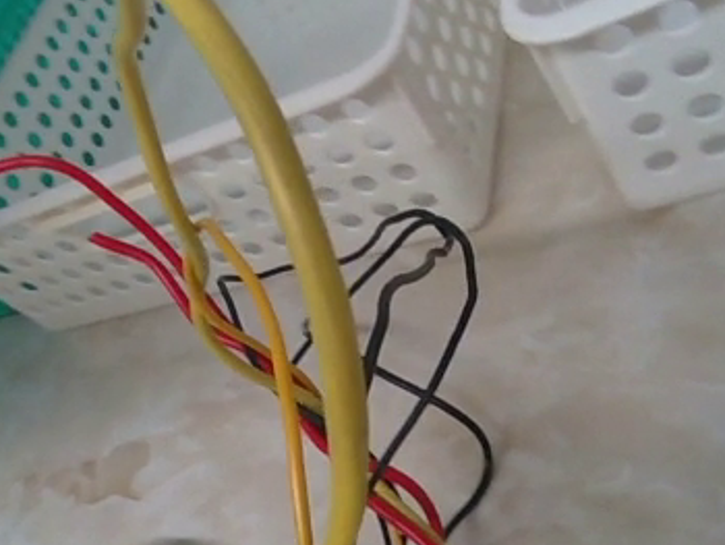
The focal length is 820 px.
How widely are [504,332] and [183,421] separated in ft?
0.434

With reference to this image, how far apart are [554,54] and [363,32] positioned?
0.722ft

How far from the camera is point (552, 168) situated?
0.953ft

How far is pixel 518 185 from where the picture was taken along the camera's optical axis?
29.4cm

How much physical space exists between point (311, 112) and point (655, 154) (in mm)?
97

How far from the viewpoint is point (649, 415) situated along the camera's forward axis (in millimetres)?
215

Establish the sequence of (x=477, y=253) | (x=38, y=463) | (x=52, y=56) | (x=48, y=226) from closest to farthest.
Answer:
(x=477, y=253)
(x=48, y=226)
(x=38, y=463)
(x=52, y=56)

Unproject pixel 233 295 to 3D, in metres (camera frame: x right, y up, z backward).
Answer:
(-0.053, -0.010, -0.333)

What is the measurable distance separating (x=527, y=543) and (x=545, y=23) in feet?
0.425

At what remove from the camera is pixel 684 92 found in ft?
0.702

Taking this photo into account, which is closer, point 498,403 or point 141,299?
point 498,403

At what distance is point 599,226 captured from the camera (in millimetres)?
264

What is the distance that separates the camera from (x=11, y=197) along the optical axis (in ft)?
1.313

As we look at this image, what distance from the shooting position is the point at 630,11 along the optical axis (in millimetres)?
187

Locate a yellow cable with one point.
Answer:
(303, 243)

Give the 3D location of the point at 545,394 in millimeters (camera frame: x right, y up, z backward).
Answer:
(53, -36, -236)

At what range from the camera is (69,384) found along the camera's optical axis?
14.53 inches

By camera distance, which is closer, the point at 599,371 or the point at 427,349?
the point at 599,371
